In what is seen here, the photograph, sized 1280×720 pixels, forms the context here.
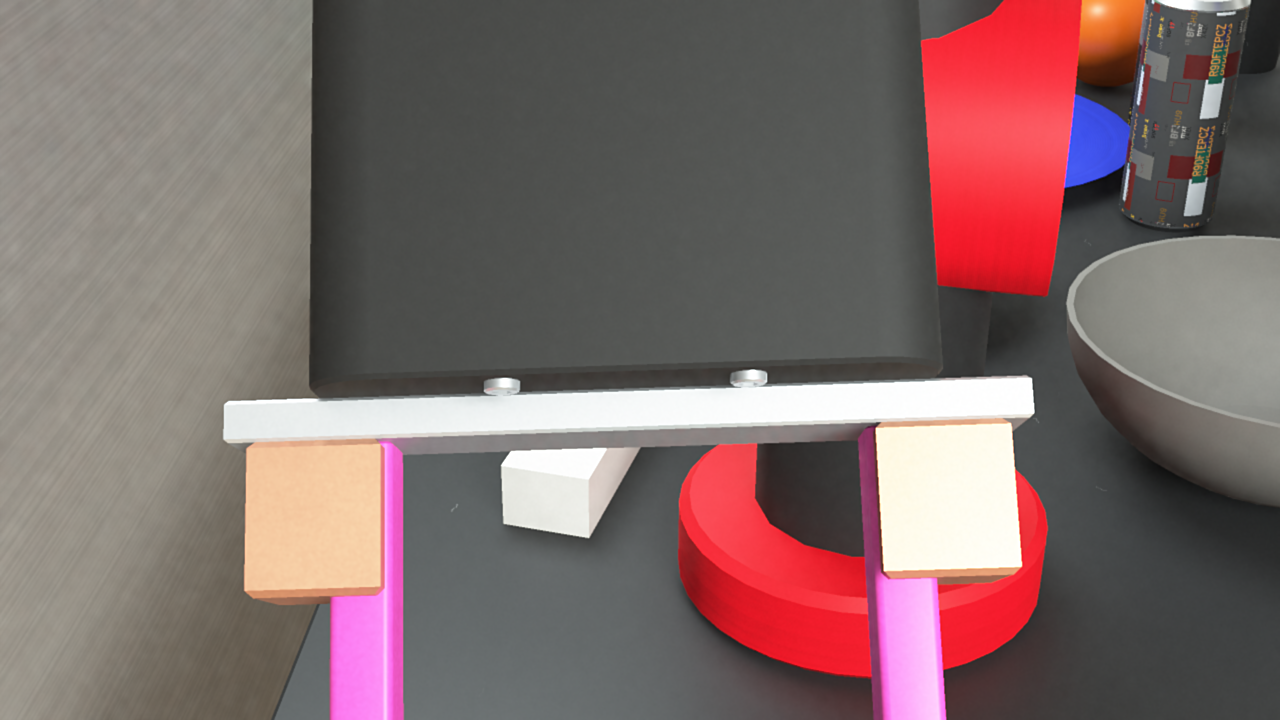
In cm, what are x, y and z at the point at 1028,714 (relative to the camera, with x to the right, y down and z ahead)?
(13.6, 12.4, 59.7)

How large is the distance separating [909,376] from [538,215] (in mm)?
57

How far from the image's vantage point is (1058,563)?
0.68 metres

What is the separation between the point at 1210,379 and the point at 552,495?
325 mm

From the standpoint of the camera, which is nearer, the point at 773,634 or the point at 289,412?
the point at 289,412

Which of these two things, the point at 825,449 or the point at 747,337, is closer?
the point at 747,337

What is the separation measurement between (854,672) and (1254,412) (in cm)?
28.0

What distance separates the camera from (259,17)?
1006mm

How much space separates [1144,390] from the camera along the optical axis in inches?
26.71

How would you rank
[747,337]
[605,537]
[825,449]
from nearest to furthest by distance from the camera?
1. [747,337]
2. [825,449]
3. [605,537]

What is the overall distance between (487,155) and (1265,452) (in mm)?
499

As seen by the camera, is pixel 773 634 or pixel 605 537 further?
pixel 605 537

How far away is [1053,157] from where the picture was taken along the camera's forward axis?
52.7cm

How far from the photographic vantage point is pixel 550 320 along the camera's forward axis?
0.757 feet

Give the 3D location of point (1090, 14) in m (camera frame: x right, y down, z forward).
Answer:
(0.307, -0.235, 1.160)

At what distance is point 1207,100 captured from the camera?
93.2cm

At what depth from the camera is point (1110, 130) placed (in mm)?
1084

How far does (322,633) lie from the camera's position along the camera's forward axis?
0.64 meters

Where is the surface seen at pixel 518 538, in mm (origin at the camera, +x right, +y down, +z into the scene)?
(-49, 73, 694)

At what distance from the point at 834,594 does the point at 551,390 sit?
376 millimetres

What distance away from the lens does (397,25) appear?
0.24m

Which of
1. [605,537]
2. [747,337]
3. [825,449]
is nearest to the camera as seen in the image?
[747,337]

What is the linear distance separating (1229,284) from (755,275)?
0.64m
